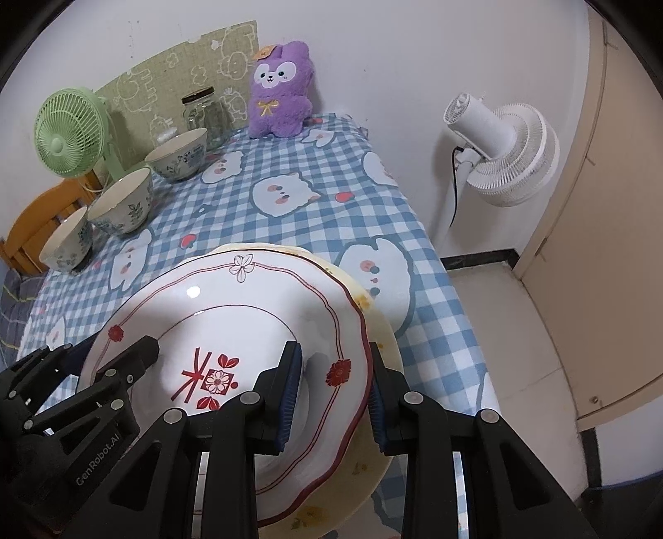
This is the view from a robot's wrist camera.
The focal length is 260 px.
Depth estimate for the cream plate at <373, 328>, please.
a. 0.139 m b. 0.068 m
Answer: a. 0.139 m
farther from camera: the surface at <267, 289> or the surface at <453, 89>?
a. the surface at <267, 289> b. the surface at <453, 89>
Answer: b. the surface at <453, 89>
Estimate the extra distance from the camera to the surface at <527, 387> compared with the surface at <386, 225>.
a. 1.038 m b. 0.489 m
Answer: b. 0.489 m
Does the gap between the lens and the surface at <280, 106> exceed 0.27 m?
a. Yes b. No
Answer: a. Yes
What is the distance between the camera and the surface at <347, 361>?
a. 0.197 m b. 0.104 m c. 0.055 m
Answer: b. 0.104 m
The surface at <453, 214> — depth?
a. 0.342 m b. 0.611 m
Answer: b. 0.611 m
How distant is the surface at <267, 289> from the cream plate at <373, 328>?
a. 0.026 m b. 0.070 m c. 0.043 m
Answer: b. 0.070 m
